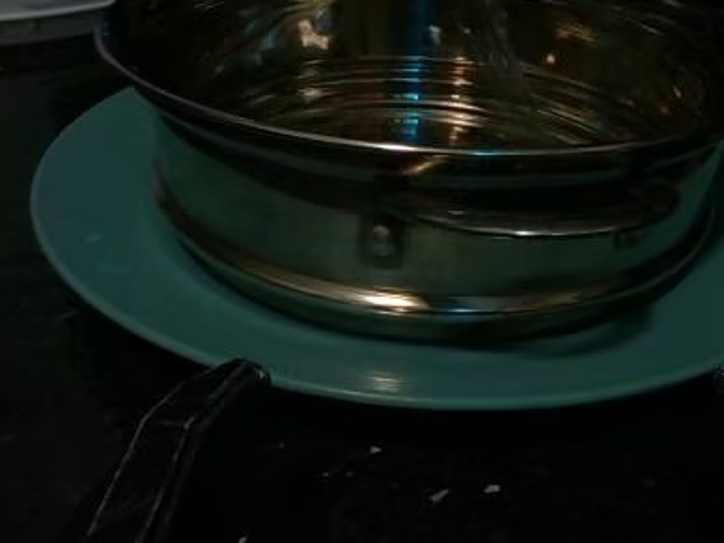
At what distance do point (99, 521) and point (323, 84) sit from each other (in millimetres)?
183

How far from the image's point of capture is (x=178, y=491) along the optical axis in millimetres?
75

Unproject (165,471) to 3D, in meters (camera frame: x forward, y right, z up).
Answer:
(0.077, -0.019, -0.020)

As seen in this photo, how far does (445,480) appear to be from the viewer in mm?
149

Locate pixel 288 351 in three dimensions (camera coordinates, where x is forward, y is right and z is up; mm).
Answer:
(159, -15, -16)

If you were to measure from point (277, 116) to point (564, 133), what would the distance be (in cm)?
8.7

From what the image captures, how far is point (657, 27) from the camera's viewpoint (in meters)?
0.224

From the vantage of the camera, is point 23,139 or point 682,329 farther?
point 23,139

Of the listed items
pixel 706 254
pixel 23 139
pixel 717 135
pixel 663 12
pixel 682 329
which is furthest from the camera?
pixel 23 139

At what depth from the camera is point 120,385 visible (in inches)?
6.80

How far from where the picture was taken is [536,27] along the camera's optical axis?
9.78 inches

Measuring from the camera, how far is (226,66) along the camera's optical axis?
8.47 inches

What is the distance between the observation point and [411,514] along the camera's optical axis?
142 millimetres

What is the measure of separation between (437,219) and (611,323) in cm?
5.4

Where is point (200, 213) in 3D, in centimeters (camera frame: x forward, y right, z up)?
(18.1, -3.7, 1.3)

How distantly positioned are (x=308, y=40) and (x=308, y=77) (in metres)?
0.014

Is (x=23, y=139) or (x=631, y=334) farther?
(x=23, y=139)

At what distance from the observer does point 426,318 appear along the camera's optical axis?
0.525 ft

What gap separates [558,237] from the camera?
150 mm

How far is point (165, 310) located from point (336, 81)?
0.103 m

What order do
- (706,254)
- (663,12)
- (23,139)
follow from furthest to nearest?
(23,139), (663,12), (706,254)

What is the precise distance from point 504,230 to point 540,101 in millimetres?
108
